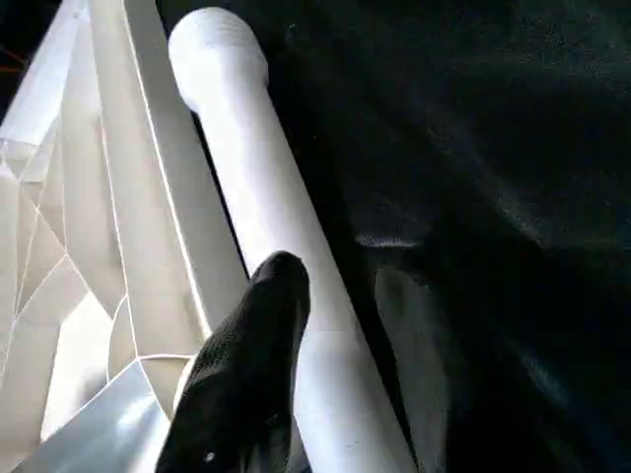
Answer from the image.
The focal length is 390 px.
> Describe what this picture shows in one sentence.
Dark gripper fingers reach around a long white tube with a wider end, lying on a black surface beside a pale, faceted structure.
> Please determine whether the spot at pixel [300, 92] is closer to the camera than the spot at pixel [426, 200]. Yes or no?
no
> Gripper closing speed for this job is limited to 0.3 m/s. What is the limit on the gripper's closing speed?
0.3 m/s
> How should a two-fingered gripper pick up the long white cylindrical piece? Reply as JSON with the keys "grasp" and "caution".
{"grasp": "close the fingers on opposite sides of the shaft, across its length", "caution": "grip firmly enough that the smooth round surface does not slip or roll"}
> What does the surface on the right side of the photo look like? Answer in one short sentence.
It is a dark, black surface that looks like cloth or sheeting.
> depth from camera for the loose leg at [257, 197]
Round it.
16 centimeters
